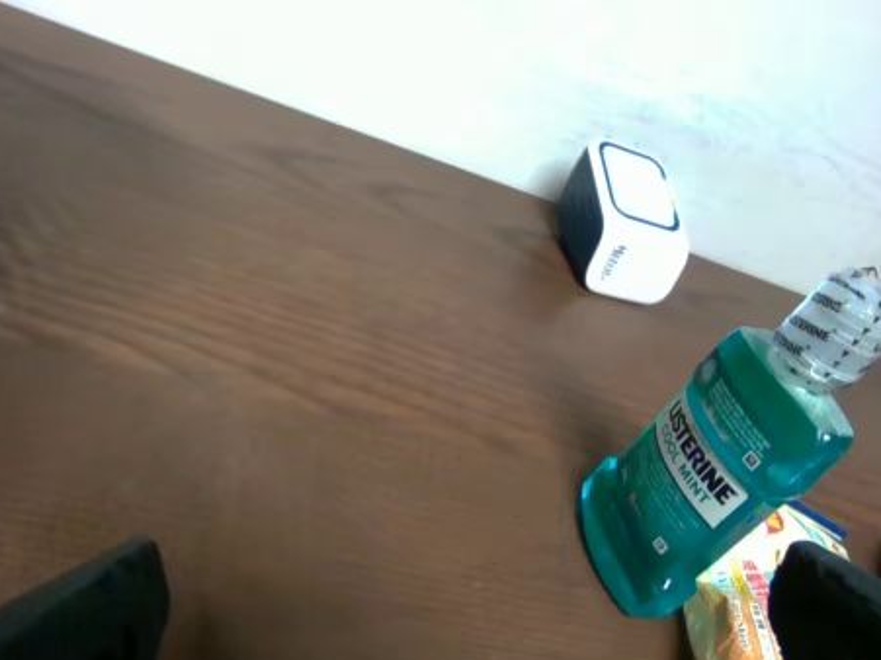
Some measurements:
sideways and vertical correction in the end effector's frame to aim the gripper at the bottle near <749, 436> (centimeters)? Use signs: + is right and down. (10.9, 6.3)
